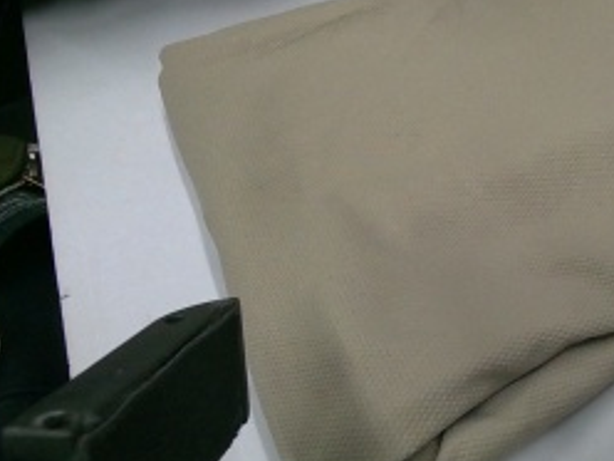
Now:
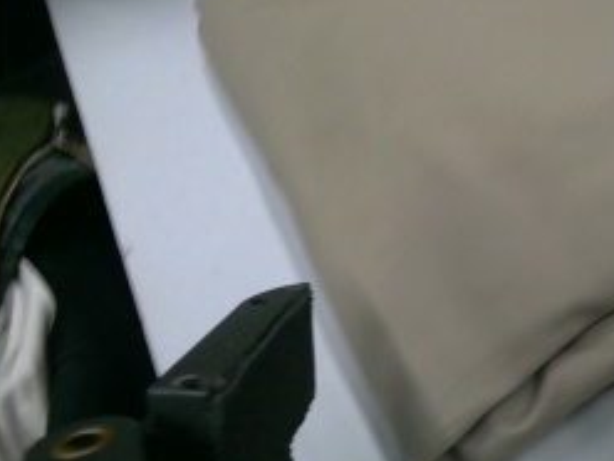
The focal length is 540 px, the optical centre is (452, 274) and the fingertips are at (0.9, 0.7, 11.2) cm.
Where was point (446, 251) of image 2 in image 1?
[362, 310]
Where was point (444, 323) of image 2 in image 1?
[350, 383]
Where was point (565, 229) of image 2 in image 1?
[482, 290]
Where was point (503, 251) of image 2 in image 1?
[418, 311]
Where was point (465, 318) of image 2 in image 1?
[371, 379]
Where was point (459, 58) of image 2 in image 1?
[398, 117]
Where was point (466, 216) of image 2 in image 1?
[385, 276]
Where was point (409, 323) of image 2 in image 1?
[317, 381]
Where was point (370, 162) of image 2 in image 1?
[300, 218]
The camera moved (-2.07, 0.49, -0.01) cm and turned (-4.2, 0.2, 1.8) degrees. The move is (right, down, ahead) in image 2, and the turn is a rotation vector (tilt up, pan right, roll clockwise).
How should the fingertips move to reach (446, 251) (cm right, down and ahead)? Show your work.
Same point in image 1: (362, 310)
Lens distortion: small
Without the rotation = (362, 310) rotated by (4.2, -0.2, -1.8) degrees = (361, 273)
Disparity in x = 361 - 446 = -85 px
Pixels from centre = 361 - 452 = -91 px
Depth = (focal length * move right - pixels from centre * move ahead) / disparity = (540 * (-2.07) - (-91) * (-0.01)) / (-85) = (-1117.8 - 0.91) / (-85) = -1118.71 / (-85) = 13.2 cm
Right of the camera = (x - centre x) * depth / focal length = (446 - 452) * 13.2 / 540 = -0.1 cm
Down from the camera = (y - centre y) * depth / focal length = (251 - 274) * 13.2 / 540 = -0.6 cm
From the fingertips = (right, down, depth) - fingertips = (-0.1, -0.6, 13.2) - (0.9, 0.7, 11.2) = (-1.0, -1.3, 2.0) cm
Would closing now pinch that exact spot? no
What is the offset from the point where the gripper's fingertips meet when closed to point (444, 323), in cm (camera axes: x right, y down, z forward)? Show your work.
Same point in image 1: (350, 383)
Lens distortion: small
Without the rotation = (350, 383) rotated by (4.2, -0.2, -1.8) degrees = (352, 346)
Disparity in x = 352 - 444 = -92 px
Pixels from centre = 352 - 452 = -100 px
Depth = (focal length * move right - pixels from centre * move ahead) / disparity = (540 * (-2.07) - (-100) * (-0.01)) / (-92) = (-1117.8 - 1) / (-92) = -1118.8 / (-92) = 12.2 cm
Right of the camera = (x - centre x) * depth / focal length = (444 - 452) * 12.2 / 540 = -0.2 cm
Down from the camera = (y - centre y) * depth / focal length = (323 - 274) * 12.2 / 540 = 1.1 cm
From the fingertips = (right, down, depth) - fingertips = (-0.2, 1.1, 12.2) - (0.9, 0.7, 11.2) = (-1.1, 0.4, 1.0) cm
Would closing now pinch that exact spot? maybe
